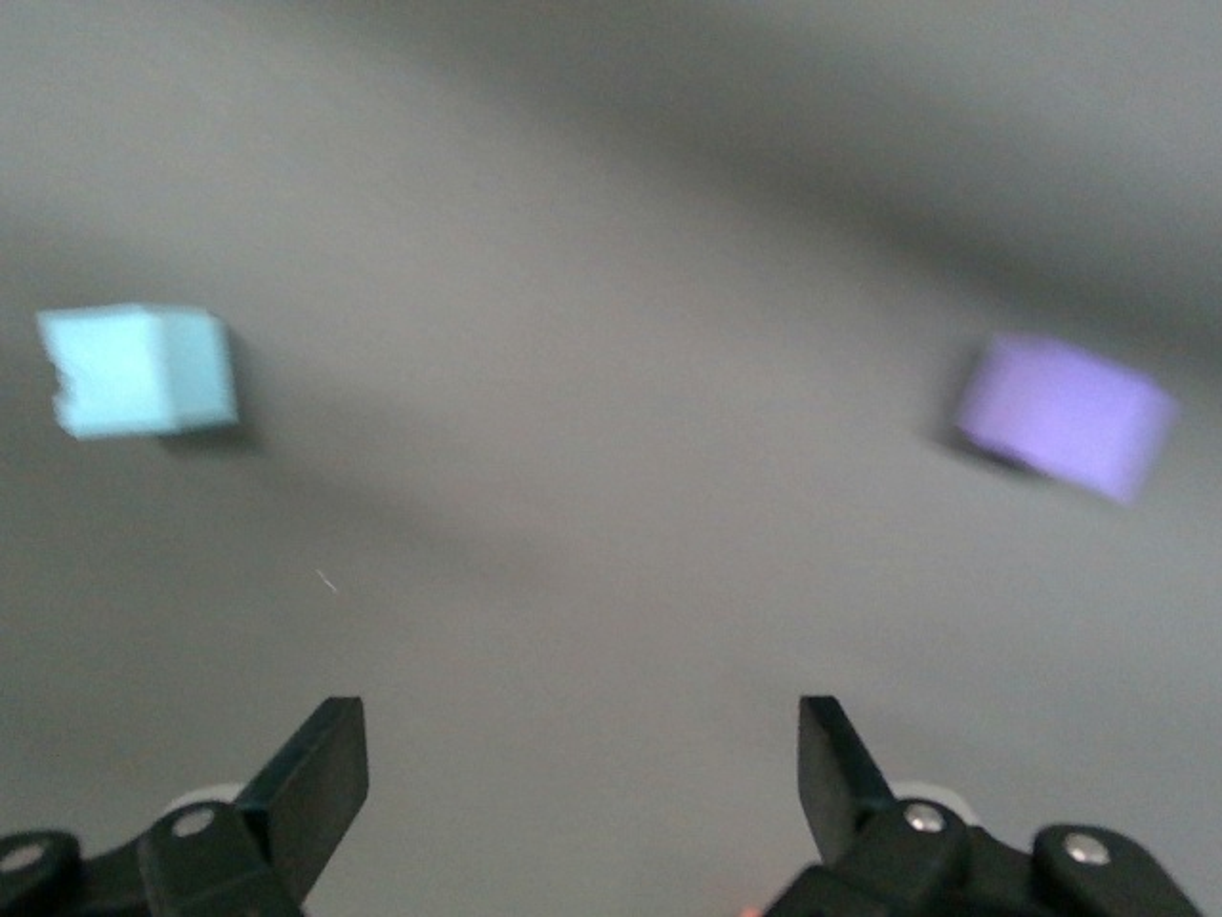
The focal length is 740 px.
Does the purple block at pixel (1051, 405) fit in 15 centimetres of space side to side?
Yep.
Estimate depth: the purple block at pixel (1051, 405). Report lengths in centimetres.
The camera sees the purple block at pixel (1051, 405) at a depth of 37.7 centimetres.
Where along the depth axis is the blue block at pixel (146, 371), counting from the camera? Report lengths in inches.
The camera is separated from the blue block at pixel (146, 371) by 15.3 inches.
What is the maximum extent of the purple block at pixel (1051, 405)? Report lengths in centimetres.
The physical length of the purple block at pixel (1051, 405) comes to roughly 12.3 centimetres.
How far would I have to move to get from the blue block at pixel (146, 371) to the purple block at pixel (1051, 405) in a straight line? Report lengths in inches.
As the crow flies, the blue block at pixel (146, 371) to the purple block at pixel (1051, 405) is 18.7 inches.
